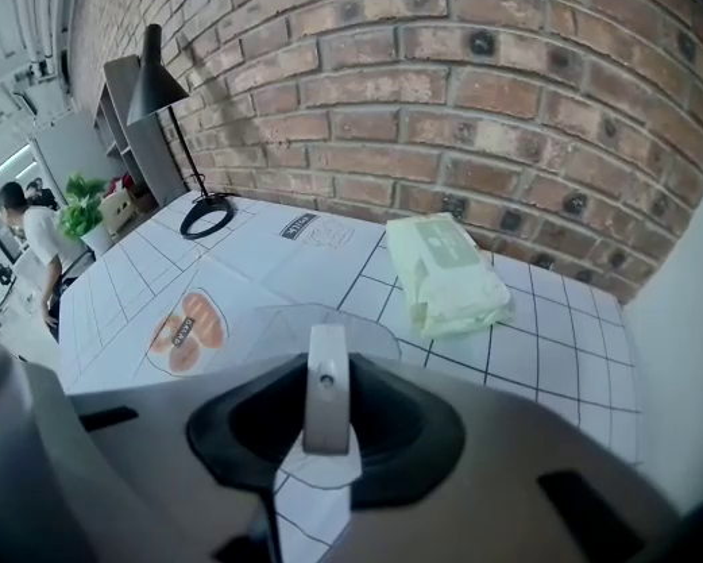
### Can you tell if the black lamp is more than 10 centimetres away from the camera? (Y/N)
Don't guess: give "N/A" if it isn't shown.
Y

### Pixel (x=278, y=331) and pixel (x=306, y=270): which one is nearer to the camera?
pixel (x=278, y=331)

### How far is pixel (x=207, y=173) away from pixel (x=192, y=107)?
23 centimetres

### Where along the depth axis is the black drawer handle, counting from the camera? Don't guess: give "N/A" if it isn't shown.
N/A

